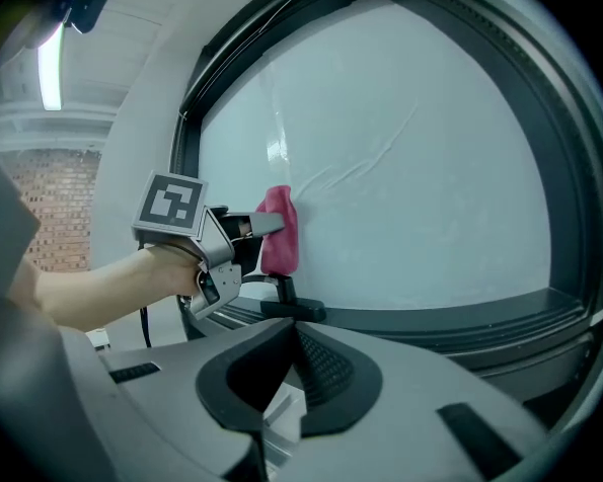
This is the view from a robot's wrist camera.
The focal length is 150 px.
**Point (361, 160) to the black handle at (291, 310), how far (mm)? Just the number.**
252

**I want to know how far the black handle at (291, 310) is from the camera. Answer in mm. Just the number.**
224

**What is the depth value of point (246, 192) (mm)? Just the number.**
342

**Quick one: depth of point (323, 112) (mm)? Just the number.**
230

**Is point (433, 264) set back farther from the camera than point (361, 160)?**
no

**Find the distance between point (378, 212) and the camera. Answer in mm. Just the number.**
200

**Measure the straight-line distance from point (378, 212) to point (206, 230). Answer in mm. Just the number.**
214

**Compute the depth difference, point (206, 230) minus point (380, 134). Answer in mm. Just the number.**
-51

